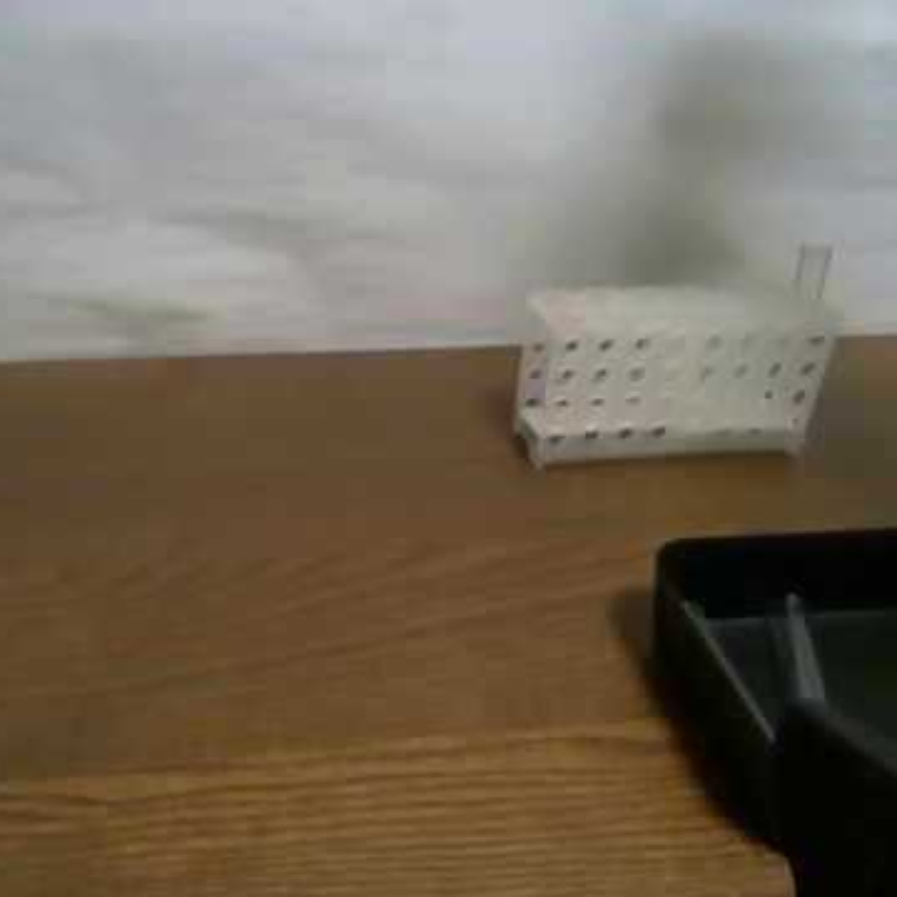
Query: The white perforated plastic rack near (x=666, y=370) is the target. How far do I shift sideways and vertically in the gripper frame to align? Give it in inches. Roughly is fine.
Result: Move the gripper 6 in right and 4 in down.
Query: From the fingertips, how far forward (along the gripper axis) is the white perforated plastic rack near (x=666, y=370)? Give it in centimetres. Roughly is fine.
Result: Close to 38 cm.
